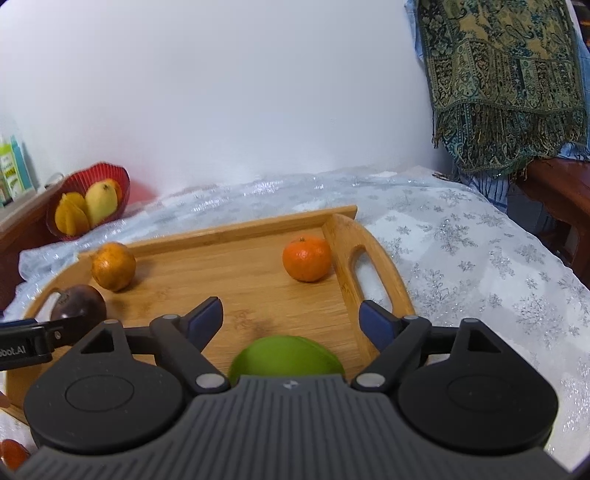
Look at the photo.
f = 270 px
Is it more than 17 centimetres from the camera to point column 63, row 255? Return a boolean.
true

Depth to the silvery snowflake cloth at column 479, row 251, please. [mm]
251 millimetres

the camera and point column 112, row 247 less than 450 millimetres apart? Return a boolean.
true

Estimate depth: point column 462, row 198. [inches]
14.6 inches

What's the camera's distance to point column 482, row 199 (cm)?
38.0 centimetres

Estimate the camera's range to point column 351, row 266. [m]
0.235 metres

